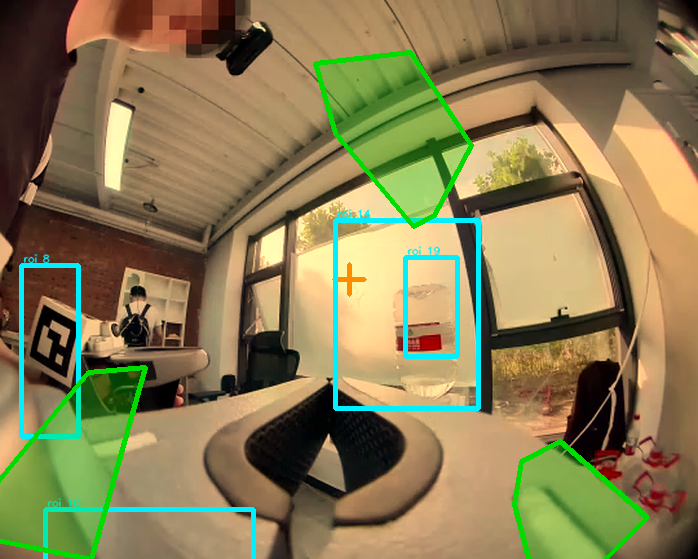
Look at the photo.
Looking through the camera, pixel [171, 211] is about 7.4 feet away.
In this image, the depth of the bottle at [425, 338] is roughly 2.2 feet.
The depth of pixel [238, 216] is 7.8 feet.
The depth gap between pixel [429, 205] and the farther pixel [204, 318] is 4.0 feet.
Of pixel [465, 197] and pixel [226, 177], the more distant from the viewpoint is pixel [226, 177].
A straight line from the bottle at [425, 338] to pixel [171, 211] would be 11.9 feet long.
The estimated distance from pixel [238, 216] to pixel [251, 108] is 4.8 feet.
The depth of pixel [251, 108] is 4.0 feet.
